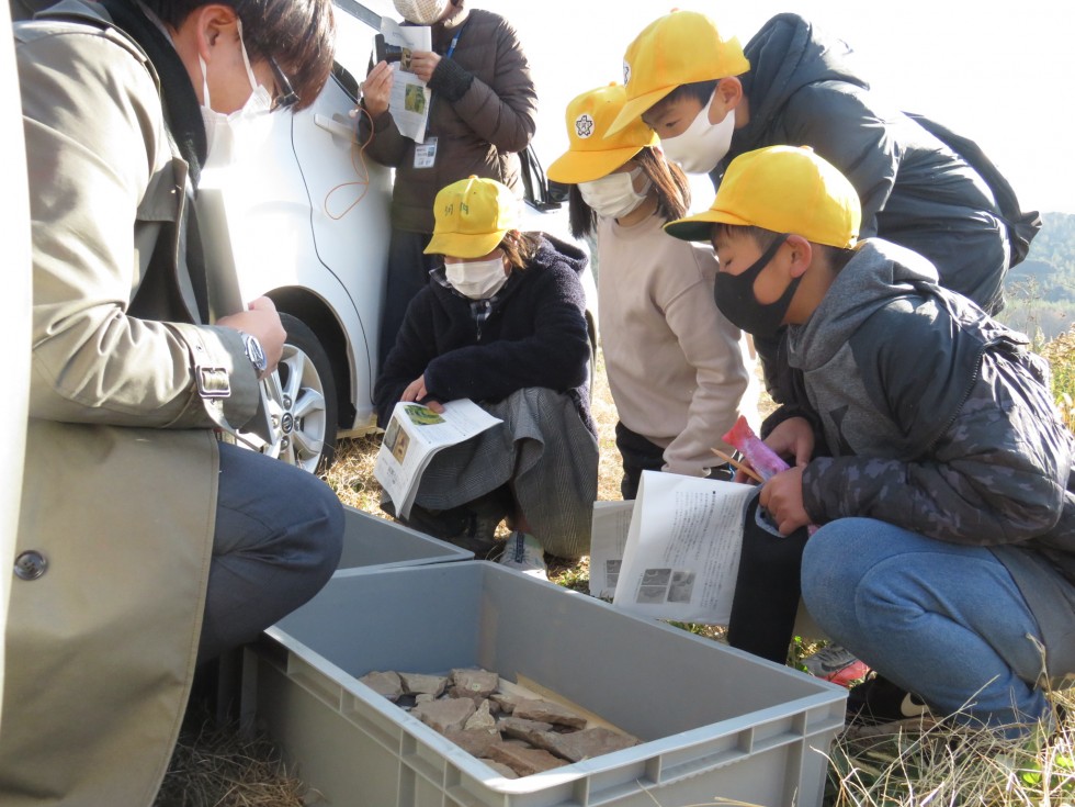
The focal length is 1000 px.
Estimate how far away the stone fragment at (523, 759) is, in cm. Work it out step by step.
Opposite edges: (493, 744), (560, 767)
Real span ≈ 13.5 cm
Apparent span = √((560 - 493)² + (767 - 744)²) = 71 px
Distance = focal length × real span / apparent span = 1000 × 13.5 / 71 = 190.1 cm
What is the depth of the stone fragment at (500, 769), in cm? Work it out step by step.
Opposite edges: (482, 757), (517, 778)
Real span ≈ 7.5 cm
Apparent span = √((517 - 482)² + (778 - 757)²) = 41 px
Distance = focal length × real span / apparent span = 1000 × 7.5 / 41 = 182.9 cm
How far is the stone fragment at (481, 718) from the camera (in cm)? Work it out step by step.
Opposite edges: (488, 699), (488, 732)
Real span ≈ 6.8 cm
Apparent span = 732 - 699 = 33 px
Distance = focal length × real span / apparent span = 1000 × 6.8 / 33 = 206.1 cm
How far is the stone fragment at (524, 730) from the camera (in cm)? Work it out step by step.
Opposite edges: (499, 719), (551, 730)
Real span ≈ 10.8 cm
Apparent span = √((551 - 499)² + (730 - 719)²) = 53 px
Distance = focal length × real span / apparent span = 1000 × 10.8 / 53 = 203.8 cm
